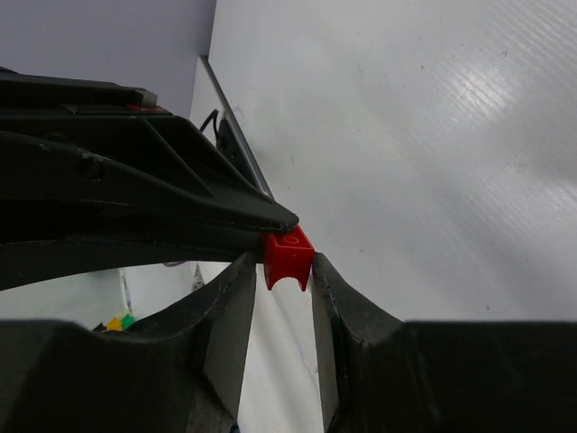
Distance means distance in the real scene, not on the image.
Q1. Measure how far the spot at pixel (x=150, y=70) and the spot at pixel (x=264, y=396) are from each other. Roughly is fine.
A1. Approx. 708 mm

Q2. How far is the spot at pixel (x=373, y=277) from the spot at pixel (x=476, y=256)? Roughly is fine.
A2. Approx. 118 mm

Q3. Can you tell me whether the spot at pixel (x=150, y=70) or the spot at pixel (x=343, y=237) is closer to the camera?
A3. The spot at pixel (x=343, y=237)

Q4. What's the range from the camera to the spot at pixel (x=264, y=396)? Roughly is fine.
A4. Approx. 689 mm

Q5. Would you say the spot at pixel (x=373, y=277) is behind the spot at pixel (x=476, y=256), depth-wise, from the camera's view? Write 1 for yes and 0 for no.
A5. 1

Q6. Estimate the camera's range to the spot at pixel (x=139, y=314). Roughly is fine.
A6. Approx. 2310 mm

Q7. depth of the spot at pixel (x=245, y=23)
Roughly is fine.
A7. Approx. 544 mm

